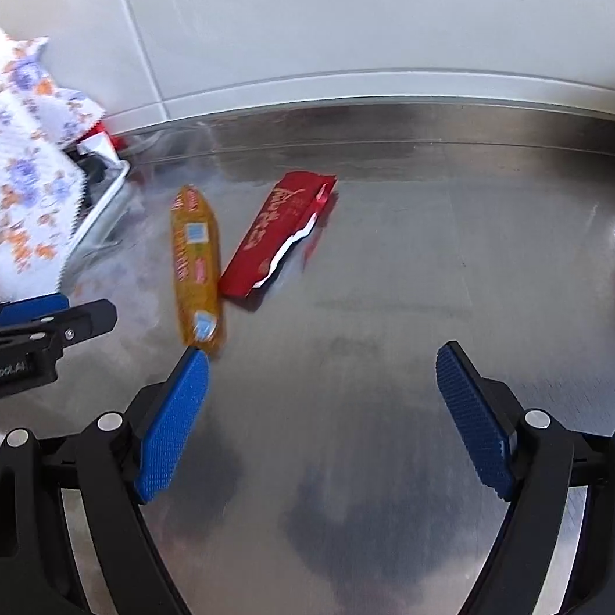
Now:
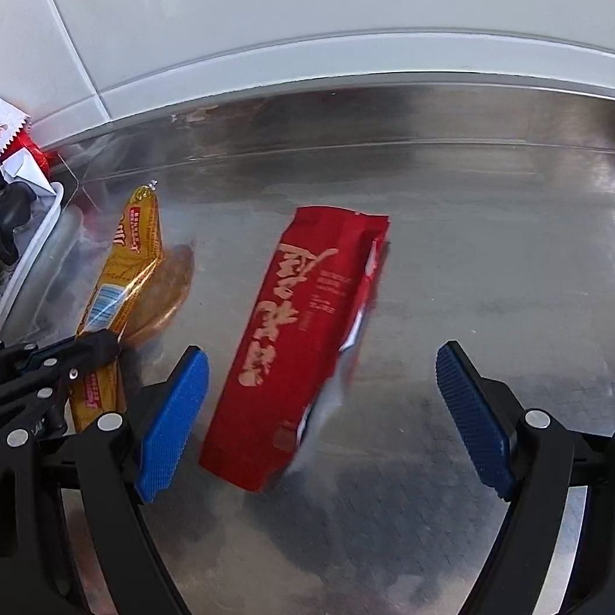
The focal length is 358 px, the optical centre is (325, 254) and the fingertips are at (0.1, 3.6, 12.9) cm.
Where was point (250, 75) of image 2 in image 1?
[269, 97]
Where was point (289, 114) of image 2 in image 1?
[300, 122]
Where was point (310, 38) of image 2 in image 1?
[316, 74]
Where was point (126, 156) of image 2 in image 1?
[173, 146]
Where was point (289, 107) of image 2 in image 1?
[295, 118]
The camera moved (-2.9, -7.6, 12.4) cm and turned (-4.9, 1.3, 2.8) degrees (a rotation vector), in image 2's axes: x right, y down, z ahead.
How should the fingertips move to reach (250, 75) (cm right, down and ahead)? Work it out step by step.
Match in image 1: (269, 97)
Lens distortion: too large to triangulate
Depth by eye ≈ 22.2 cm
Right of the camera ≈ -5.2 cm
Down from the camera ≈ -12.4 cm
Offset = (right, down, depth) - fingertips = (-5.2, -12.4, 22.2) - (0.1, 3.6, 12.9) = (-5.3, -16.0, 9.3) cm
Is that point where the fingertips would close? no
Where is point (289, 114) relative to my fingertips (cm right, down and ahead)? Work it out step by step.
Match in image 1: (300, 122)
Lens distortion: too large to triangulate
Depth by eye ≈ 23.8 cm
Right of the camera ≈ -2.5 cm
Down from the camera ≈ -9.9 cm
Offset = (right, down, depth) - fingertips = (-2.5, -9.9, 23.8) - (0.1, 3.6, 12.9) = (-2.6, -13.5, 10.9) cm
Is that point where the fingertips would close? no
